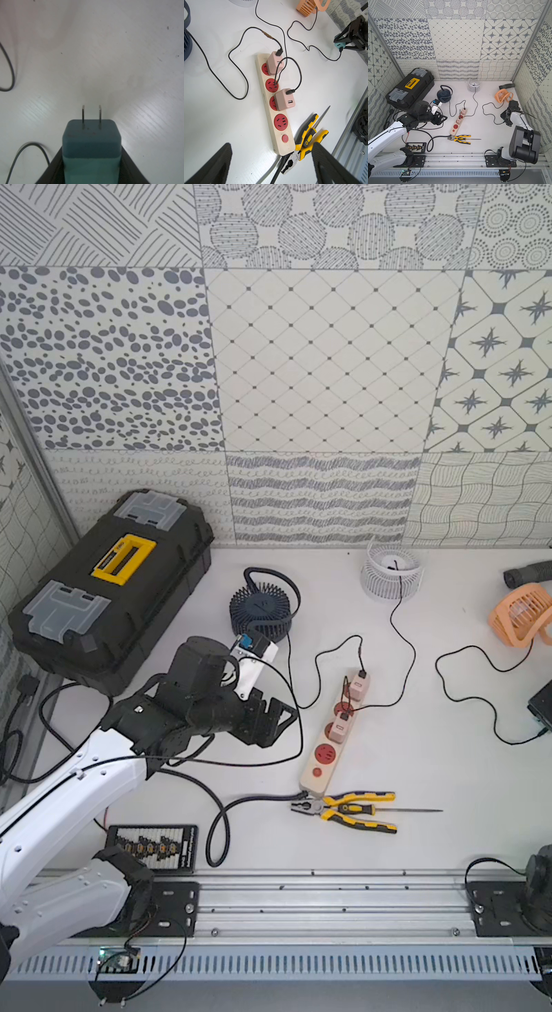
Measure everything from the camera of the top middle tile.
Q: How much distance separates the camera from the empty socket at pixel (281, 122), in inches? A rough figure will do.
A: 10 in
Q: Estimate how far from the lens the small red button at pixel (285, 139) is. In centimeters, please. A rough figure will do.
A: 24 cm
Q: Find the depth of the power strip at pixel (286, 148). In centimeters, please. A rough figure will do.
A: 23 cm
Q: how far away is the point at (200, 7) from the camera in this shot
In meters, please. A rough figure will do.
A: 0.28 m
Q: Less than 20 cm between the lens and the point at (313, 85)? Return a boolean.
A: False
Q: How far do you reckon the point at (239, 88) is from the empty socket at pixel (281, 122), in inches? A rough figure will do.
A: 5 in
